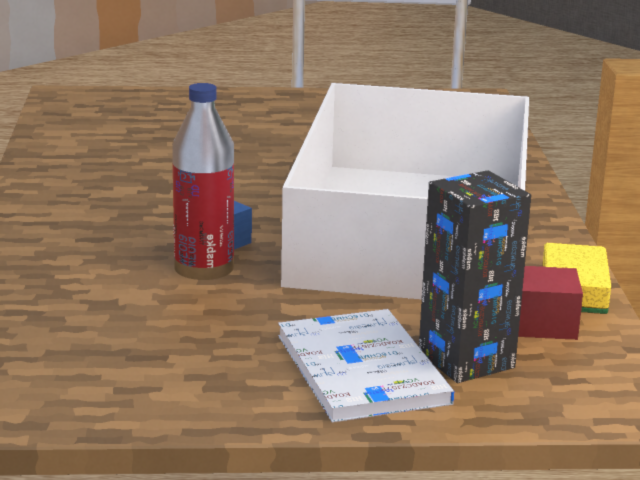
When the spot at column 570, row 78 and the book located at column 363, row 365 are compared by camera distance, the farther is the spot at column 570, row 78.
When the bottle located at column 203, row 190 and the spot at column 194, row 428 are compared by camera distance, the farther is the bottle located at column 203, row 190.
When the spot at column 475, row 198 and the spot at column 101, row 90 are compared by camera distance, the farther is the spot at column 101, row 90.
